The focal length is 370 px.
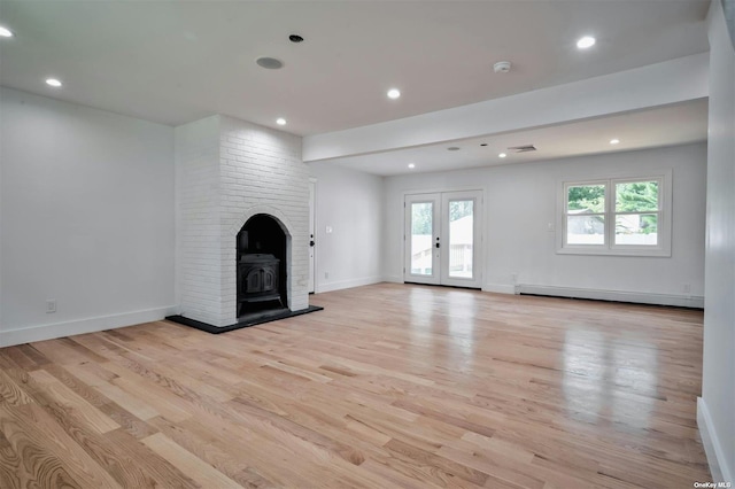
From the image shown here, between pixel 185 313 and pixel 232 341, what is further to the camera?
pixel 185 313

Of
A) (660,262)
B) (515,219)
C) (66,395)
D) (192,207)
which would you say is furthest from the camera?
(515,219)

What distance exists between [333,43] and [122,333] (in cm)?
389

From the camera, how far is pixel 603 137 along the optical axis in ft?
17.0

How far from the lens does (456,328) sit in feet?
14.8

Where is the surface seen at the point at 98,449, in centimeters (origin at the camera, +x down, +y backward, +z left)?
(110, -200, 144)

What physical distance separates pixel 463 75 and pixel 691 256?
16.7 feet

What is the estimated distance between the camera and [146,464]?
1866 millimetres

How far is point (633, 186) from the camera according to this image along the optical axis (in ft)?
20.4

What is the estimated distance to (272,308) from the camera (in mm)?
5480

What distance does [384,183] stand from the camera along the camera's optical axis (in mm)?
8859

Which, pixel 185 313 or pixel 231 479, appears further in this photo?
pixel 185 313

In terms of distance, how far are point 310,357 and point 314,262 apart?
12.3 ft

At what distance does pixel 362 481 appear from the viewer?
175 centimetres

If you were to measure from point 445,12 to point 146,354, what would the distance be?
3789 mm

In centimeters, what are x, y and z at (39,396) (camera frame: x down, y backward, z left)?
(107, -263, 230)

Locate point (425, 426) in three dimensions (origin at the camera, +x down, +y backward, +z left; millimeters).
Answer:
(1093, -2244, -348)

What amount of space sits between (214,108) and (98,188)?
166 centimetres

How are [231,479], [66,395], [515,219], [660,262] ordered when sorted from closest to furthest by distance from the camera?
[231,479] → [66,395] → [660,262] → [515,219]

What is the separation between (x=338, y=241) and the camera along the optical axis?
7.62 m

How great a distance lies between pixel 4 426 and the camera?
2.22 m

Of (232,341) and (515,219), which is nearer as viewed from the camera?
(232,341)

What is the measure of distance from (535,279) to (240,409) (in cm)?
611
